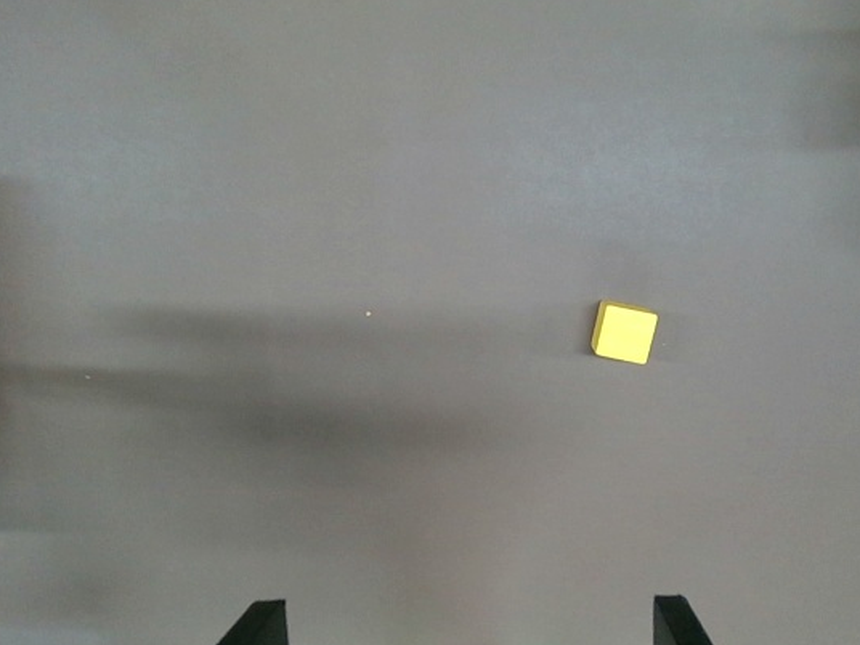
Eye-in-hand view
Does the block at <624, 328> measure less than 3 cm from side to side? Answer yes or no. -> No
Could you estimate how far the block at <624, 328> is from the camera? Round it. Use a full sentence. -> From the lens, the block at <624, 328> is about 59 cm away.
